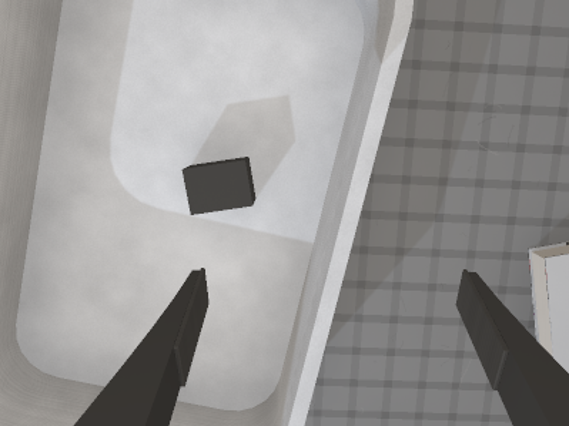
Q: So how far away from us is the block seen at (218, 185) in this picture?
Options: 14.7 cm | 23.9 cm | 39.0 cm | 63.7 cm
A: 23.9 cm
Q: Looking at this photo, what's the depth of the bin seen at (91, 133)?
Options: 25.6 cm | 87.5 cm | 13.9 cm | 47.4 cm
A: 25.6 cm
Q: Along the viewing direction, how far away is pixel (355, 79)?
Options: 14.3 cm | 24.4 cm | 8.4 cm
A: 24.4 cm
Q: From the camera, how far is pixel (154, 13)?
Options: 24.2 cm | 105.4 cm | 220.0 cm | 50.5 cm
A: 24.2 cm
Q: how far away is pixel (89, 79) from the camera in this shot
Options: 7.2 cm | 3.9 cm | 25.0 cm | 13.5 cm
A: 25.0 cm
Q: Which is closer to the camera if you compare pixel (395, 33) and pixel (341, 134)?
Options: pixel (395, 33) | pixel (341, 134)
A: pixel (395, 33)
